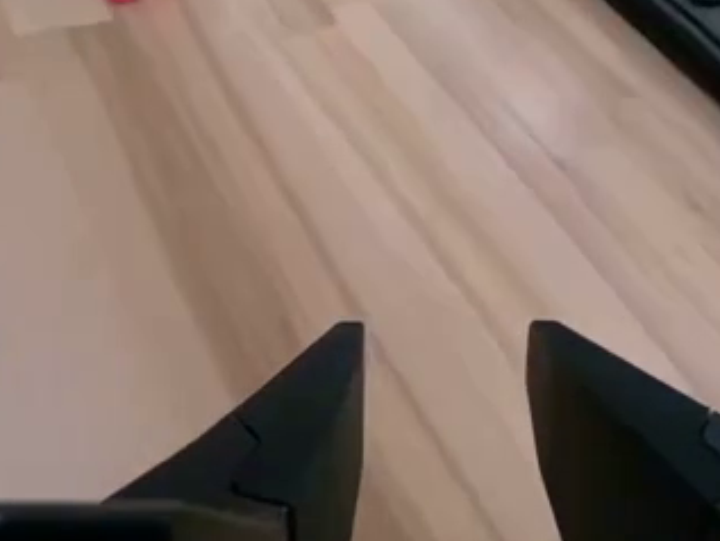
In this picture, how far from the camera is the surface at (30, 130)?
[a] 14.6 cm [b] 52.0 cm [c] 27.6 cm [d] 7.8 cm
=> c
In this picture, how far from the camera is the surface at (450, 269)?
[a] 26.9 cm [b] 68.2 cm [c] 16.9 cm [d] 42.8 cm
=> a
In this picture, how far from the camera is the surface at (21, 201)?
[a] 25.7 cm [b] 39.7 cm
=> a
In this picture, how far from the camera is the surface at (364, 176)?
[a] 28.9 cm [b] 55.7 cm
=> a
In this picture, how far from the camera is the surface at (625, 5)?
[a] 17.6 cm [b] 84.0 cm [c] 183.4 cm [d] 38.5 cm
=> d
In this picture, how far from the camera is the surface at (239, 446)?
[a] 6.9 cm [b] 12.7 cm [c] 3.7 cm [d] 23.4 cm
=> a
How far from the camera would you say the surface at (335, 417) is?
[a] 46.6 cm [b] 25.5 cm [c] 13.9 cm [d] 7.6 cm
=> d
